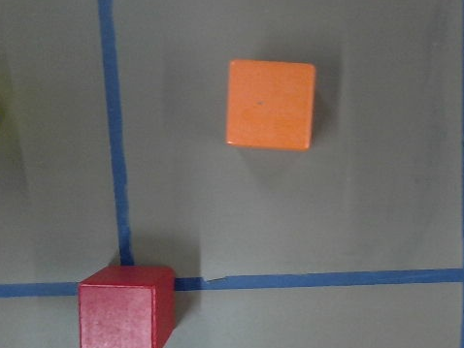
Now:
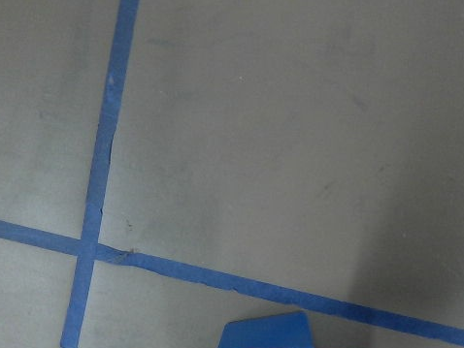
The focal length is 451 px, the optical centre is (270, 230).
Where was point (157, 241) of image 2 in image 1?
out of view
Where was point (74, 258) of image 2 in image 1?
[460, 283]
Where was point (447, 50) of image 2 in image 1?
out of view
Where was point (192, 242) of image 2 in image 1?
out of view
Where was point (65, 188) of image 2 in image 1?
[444, 231]
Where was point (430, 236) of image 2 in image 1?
out of view
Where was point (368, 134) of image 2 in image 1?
out of view
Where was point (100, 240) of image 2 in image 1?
out of view
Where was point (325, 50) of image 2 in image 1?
out of view
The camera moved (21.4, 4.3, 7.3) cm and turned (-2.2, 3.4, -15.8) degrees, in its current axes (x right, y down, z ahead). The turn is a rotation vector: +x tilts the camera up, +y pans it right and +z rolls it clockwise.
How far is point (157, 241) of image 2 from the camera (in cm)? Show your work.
In image 1: out of view, so can't triangulate
Estimated depth ≈ 25.6 cm
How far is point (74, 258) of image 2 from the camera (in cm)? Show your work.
In image 1: (460, 283)
Lens distortion: small
Without the rotation = (460, 283) rotated by (2.2, -3.4, 15.8) degrees = (410, 309)
Parallax in x = 410 - 74 = 336 px
Pixels from centre = 410 - 270 = 140 px
Depth = (focal length × move right - pixels from centre × move ahead) / parallax = (451 × 21.4 - 140 × 7.3) / 336 = (9651.4 - 1022) / 336 = 8629.4 / 336 = 25.7 cm
